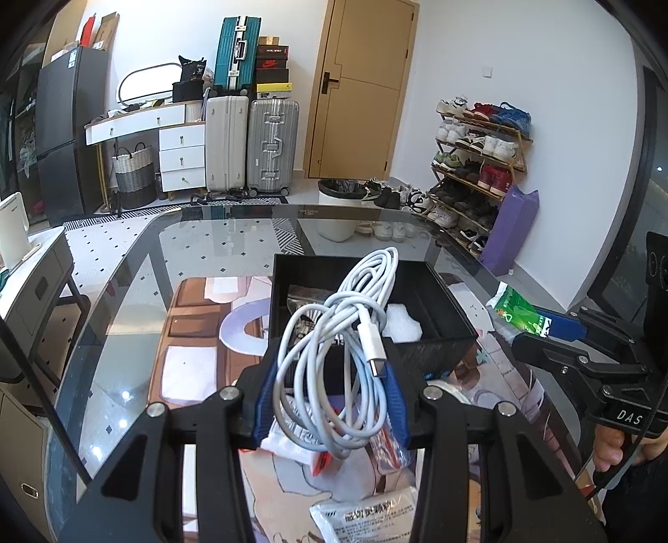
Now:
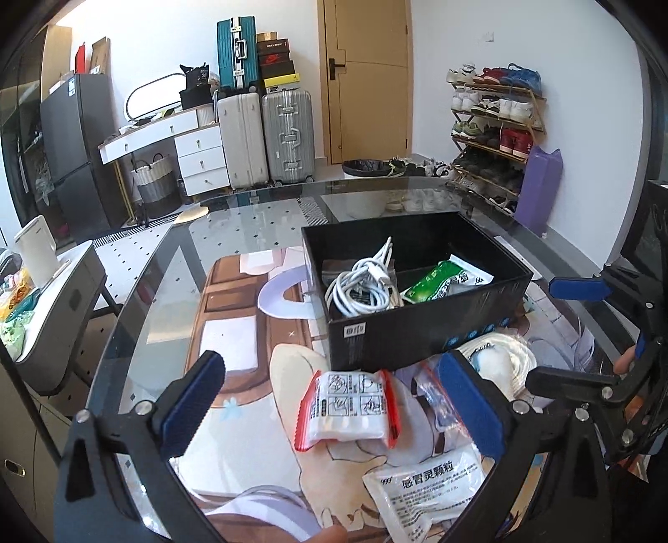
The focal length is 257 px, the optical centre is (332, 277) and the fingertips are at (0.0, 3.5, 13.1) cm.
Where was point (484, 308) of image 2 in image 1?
[433, 359]
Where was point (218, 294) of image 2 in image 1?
[182, 319]
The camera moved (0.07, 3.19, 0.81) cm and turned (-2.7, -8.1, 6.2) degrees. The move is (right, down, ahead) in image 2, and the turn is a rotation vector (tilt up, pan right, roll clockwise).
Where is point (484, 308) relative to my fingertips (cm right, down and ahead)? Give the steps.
Same point in image 1: (433, 359)
Lens distortion: too large to triangulate
Estimated depth ≈ 17.3 cm
Right of the camera ≈ 11.7 cm
Down from the camera ≈ 2.4 cm
Offset = (right, down, depth) - fingertips = (11.7, 2.4, 17.3) - (0.0, 3.5, 13.1) = (11.7, -1.1, 4.2) cm
Is that point where the fingertips would close? no
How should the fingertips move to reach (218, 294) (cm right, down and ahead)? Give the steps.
Same point in image 1: (182, 319)
Lens distortion: too large to triangulate
Estimated depth ≈ 27.1 cm
Right of the camera ≈ -13.0 cm
Down from the camera ≈ 1.9 cm
Offset = (right, down, depth) - fingertips = (-13.0, 1.9, 27.1) - (0.0, 3.5, 13.1) = (-13.0, -1.6, 14.0) cm
Is that point where the fingertips would close? no
